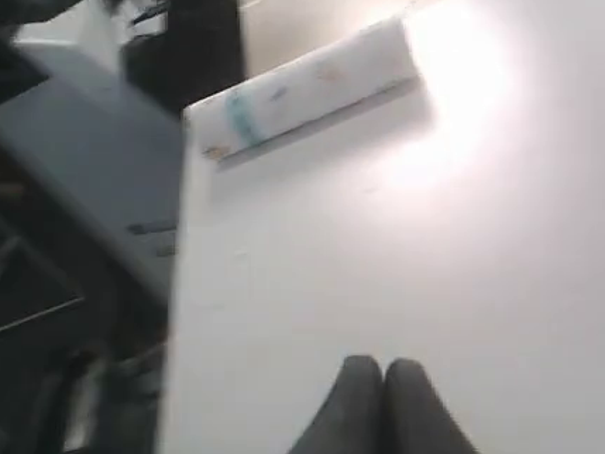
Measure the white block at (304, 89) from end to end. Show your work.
Real span ≈ 25.0 cm
Endpoints: (196, 136), (408, 46)
Apparent span = √((408 − 196)² + (136 − 46)²) = 230 px
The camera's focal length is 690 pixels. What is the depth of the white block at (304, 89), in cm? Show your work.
Depth = focal length × real span / apparent span = 690 × 25.0 / 230 = 75.0 cm
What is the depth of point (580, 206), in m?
0.519
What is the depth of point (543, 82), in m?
0.658
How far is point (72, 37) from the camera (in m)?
1.414
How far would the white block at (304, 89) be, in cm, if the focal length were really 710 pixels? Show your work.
Depth = focal length × real span / apparent span = 710 × 25.0 / 230 = 77.2 cm
